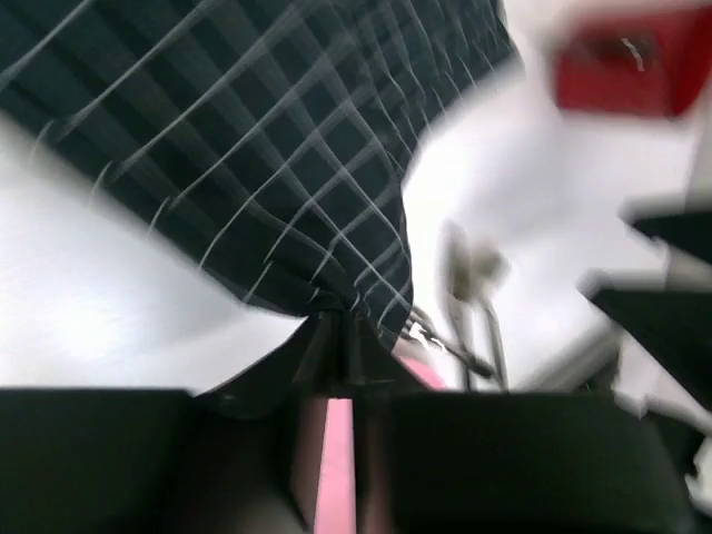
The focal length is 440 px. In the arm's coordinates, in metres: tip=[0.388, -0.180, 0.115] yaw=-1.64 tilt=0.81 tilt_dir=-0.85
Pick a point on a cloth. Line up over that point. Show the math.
Cloth: pixel (253, 127)
Spot straight below the gripper: (239, 255)
Gap right in the picture ≈ 0.012 m
Gap up in the picture ≈ 0.061 m
Picture right, in the arm's axes = (cos(yaw), sin(yaw)) = (cos(-1.64), sin(-1.64)) = (-0.069, -0.998)
Picture up, in the arm's axes = (-sin(yaw), cos(yaw)) = (0.998, -0.069)
Move = gap right × picture right + gap up × picture up = 0.012 × (-0.069, -0.998) + 0.061 × (0.998, -0.069) = (0.060, -0.016) m
Goal = tip + move = (0.388, -0.180) + (0.060, -0.016) = (0.448, -0.196) m
Distance to move = √(0.060² + (-0.016)²) = 0.062 m
Lined up to begin with (within 0.02 m)? 0.062 ≥ 0.02, so no
